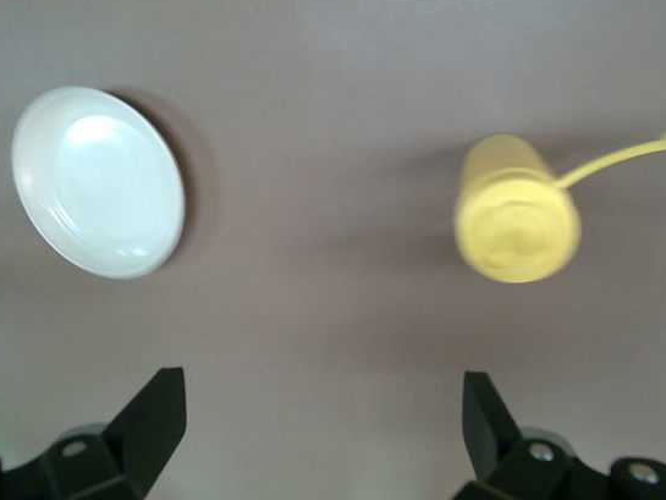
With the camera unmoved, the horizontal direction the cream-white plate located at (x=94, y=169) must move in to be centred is right.
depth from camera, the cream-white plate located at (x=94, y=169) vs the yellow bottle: farther
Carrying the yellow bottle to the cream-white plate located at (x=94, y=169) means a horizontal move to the left in the frame.
